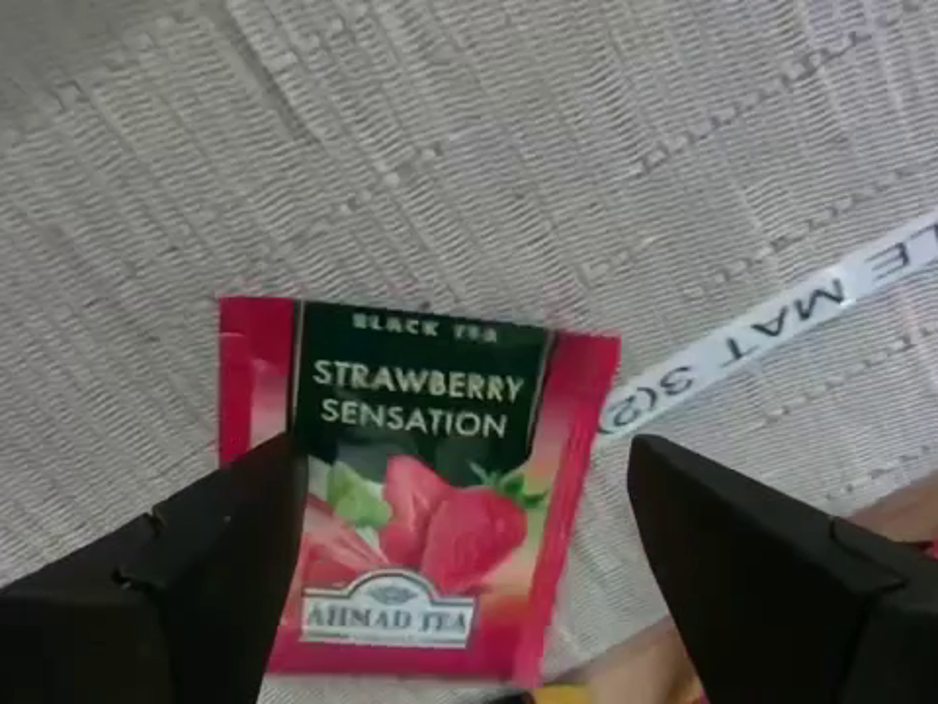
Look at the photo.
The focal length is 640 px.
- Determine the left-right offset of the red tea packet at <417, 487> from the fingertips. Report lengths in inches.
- It comes to 0.4 inches left.
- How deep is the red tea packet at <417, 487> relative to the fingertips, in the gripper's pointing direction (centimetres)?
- About 0.6 centimetres, forward only.
